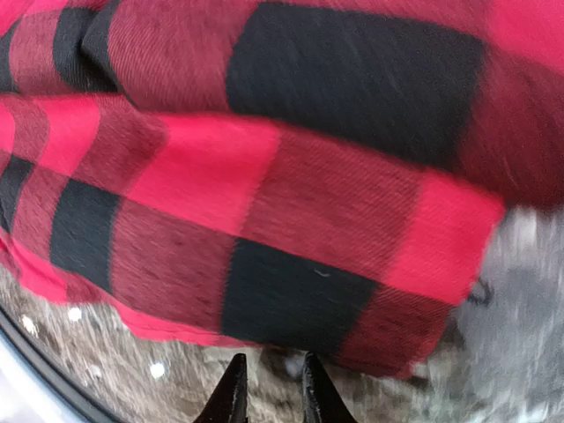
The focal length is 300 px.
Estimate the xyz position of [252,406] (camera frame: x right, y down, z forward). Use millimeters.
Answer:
(-9, 79, 105)

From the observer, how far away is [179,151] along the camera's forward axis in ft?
0.283

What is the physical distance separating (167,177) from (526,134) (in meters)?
0.105

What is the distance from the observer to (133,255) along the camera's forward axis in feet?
0.295

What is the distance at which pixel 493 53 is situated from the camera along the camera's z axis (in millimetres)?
60

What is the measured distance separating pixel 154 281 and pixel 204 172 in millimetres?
39

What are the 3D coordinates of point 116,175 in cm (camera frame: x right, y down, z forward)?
(-5.4, -1.2, 9.3)

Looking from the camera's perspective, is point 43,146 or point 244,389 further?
point 43,146

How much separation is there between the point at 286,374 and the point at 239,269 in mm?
47

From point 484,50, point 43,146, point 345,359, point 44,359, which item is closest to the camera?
point 484,50

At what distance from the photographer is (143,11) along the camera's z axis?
0.080 meters

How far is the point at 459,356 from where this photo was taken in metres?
0.079

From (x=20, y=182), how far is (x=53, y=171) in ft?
0.091

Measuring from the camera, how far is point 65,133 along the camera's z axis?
0.355 ft

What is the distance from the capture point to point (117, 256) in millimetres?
92

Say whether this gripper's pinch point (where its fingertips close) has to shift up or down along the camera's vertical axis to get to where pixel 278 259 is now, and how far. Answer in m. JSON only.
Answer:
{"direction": "up", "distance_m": 0.039}

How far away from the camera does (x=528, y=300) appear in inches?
2.77

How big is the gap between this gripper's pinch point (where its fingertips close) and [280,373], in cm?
0.9

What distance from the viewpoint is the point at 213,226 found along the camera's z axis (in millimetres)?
83

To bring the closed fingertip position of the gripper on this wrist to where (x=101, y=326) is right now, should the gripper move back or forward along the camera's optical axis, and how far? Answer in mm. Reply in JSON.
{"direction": "forward", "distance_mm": 32}

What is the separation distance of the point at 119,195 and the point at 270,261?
5.5 centimetres

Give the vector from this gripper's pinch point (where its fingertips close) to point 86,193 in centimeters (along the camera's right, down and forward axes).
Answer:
(-7.2, -5.9, 0.7)

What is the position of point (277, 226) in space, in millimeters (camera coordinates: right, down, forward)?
(1, 4, 79)

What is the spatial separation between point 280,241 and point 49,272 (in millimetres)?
123

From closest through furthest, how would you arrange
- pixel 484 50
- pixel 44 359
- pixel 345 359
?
1. pixel 484 50
2. pixel 345 359
3. pixel 44 359

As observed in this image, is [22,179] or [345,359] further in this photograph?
[22,179]

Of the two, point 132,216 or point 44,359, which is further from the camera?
point 44,359
